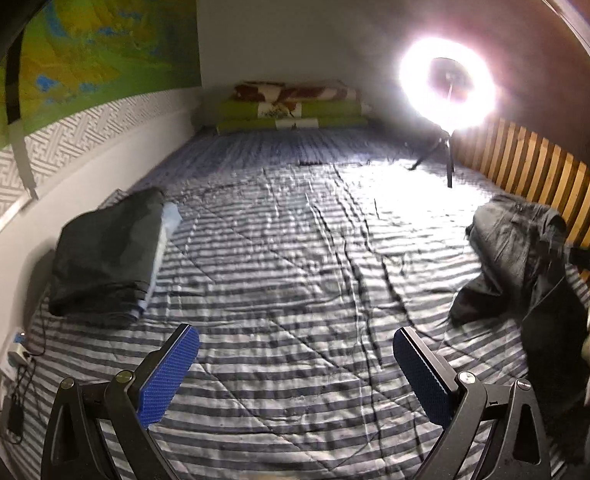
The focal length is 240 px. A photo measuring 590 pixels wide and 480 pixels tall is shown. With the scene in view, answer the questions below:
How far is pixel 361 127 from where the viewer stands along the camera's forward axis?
4.097 ft

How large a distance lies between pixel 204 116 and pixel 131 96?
0.96 metres

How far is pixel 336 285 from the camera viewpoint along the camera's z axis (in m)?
0.34

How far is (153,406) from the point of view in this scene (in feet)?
0.19

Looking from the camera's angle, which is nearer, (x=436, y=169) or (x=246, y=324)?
(x=246, y=324)

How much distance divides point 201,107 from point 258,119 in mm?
616

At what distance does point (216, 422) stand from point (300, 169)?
2.167ft

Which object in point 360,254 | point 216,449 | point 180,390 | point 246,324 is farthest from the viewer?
point 360,254

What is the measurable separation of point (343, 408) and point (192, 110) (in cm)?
174.0

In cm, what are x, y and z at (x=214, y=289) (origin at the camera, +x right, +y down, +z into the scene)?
(-12.5, 7.5, 34.6)

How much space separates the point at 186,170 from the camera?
2.696 ft

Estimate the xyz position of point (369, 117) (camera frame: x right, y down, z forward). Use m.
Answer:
(0.442, -0.744, 1.237)

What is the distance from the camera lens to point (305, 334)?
28.3cm

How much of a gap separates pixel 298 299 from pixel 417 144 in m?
1.01

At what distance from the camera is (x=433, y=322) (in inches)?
10.86

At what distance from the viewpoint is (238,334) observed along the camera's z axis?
0.29 m

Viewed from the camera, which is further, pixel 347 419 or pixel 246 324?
pixel 246 324

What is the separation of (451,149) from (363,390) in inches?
29.18

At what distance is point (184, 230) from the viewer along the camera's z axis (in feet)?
1.56

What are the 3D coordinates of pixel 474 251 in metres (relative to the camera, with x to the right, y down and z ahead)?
(0.365, 0.018, 0.380)

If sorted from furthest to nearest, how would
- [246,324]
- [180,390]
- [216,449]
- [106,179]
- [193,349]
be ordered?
[106,179]
[246,324]
[180,390]
[216,449]
[193,349]

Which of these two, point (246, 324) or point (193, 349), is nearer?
point (193, 349)

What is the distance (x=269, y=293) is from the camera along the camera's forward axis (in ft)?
1.10
